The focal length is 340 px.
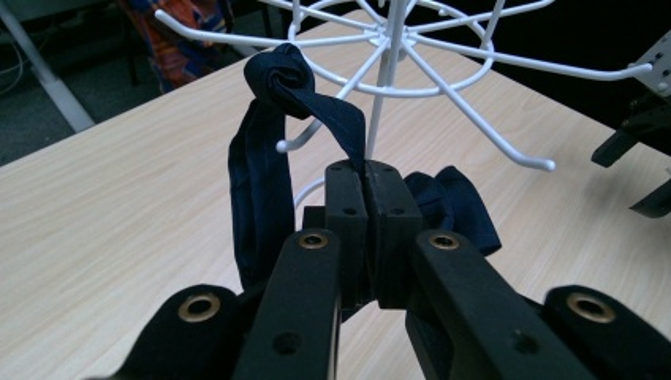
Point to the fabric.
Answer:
(459, 206)

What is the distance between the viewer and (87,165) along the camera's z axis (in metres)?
0.362

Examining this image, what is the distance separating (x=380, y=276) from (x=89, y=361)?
10.80 inches

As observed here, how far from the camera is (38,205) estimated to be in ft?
1.077

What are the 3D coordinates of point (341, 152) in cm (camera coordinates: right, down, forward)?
(0.6, -4.4, 40.3)

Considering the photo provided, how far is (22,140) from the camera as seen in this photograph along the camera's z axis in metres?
1.211

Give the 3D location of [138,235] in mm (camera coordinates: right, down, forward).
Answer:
(-183, 42, 317)

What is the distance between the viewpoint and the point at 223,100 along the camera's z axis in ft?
1.456

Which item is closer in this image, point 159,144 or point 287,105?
point 287,105

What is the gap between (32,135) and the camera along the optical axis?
4.024 feet

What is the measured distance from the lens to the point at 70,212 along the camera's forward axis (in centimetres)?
32.6

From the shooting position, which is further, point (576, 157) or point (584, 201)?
point (576, 157)

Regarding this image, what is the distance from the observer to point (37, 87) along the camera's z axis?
1373 mm

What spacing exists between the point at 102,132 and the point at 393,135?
1.124 ft

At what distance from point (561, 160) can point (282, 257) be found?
0.457 m

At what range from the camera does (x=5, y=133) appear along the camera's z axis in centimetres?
122.3

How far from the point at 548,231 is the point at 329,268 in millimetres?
363

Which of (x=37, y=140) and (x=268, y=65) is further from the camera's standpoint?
(x=37, y=140)
